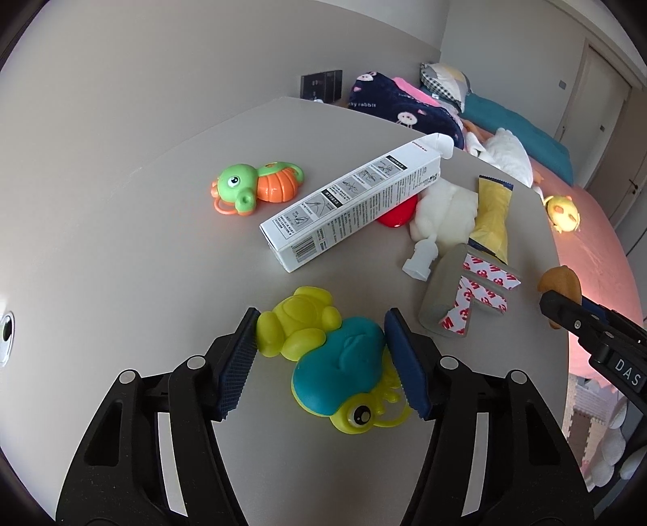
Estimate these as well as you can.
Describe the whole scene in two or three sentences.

A black two-fingered gripper reaches over a grey table, with a yellow-and-teal turtle toy between its fingertips. Also on the table are a green-and-orange turtle toy, a long white carton with printed text, a yellow packet and a few other small items. Behind the table is a bed with pink and teal bedding, and there is a door in the background.

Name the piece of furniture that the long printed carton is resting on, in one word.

Table

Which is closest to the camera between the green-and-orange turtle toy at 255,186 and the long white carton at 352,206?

long white carton

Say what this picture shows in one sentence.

A robot gripper is positioned around a colourful turtle toy on a grey table scattered with small objects, with a bed in the background.

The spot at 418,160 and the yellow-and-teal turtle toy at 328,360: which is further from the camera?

spot at 418,160

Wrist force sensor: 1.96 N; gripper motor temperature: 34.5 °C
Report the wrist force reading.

1.96 N

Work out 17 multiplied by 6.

102

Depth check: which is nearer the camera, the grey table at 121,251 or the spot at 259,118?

grey table at 121,251

